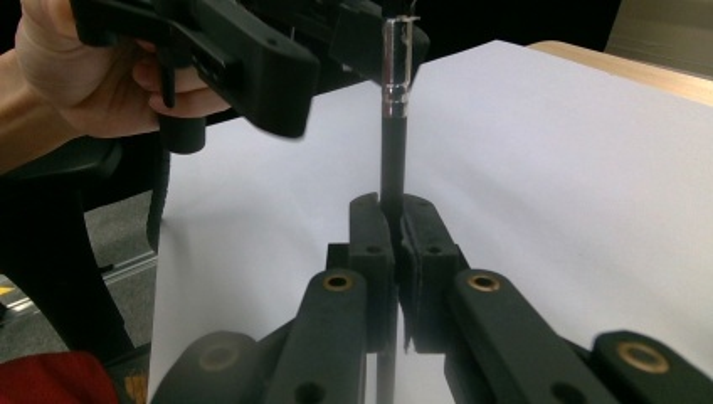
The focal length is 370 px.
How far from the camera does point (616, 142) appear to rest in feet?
1.023

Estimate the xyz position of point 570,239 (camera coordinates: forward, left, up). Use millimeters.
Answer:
(240, -142, -25)

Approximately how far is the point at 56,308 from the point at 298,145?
0.329 metres

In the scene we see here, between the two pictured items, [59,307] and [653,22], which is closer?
[59,307]

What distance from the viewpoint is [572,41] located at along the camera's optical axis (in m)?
1.076

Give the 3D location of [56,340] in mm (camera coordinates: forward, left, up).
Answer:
(1067, 881, -411)

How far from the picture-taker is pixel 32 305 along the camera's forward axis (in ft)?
3.899

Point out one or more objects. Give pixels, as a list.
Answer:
- thin brush [392, 152]

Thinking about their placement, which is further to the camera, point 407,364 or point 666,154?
point 666,154

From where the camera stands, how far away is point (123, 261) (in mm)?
1268

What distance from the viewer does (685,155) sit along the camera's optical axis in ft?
0.932

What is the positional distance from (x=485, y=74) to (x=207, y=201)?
0.363 meters

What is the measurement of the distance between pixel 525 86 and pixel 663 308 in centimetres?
29.3

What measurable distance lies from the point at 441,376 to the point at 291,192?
20.2 cm

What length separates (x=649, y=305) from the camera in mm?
197

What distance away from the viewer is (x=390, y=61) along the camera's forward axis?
0.083m

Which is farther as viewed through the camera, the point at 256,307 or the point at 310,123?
the point at 310,123

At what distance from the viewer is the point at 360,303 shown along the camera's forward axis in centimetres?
6.3
